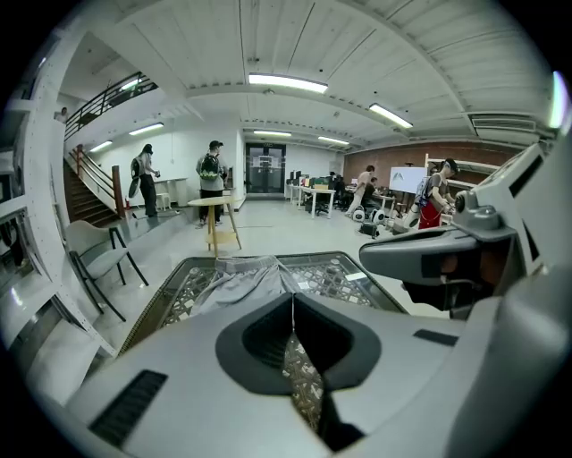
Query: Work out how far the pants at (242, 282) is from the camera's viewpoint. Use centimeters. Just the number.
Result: 33.6
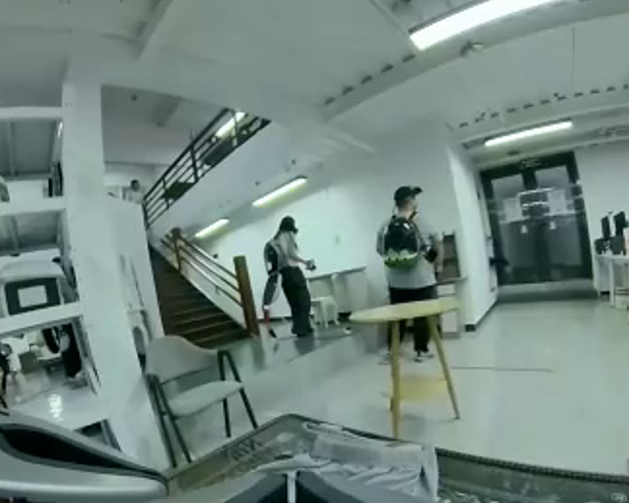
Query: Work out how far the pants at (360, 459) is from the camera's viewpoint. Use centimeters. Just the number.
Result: 34.7
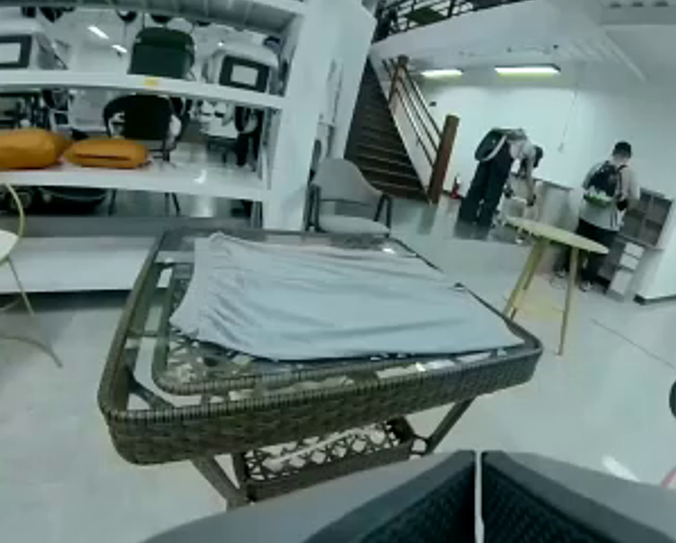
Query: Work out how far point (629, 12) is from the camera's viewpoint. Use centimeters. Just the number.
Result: 193.9
